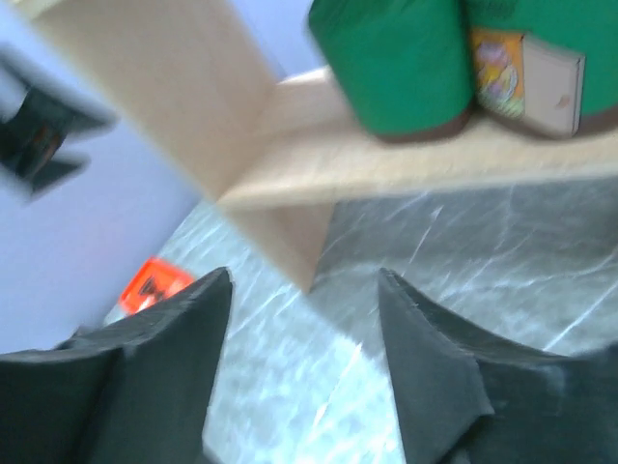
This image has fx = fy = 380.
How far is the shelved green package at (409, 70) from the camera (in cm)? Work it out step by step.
Real span: about 9.9 cm
Endpoints: (332, 70), (471, 70)
Apparent span = 471 - 332 = 139 px
Depth = focal length * real span / apparent span = 380 * 9.9 / 139 = 27.1 cm
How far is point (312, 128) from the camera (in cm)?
39.7
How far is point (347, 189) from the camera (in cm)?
32.5
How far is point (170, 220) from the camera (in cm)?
82.1
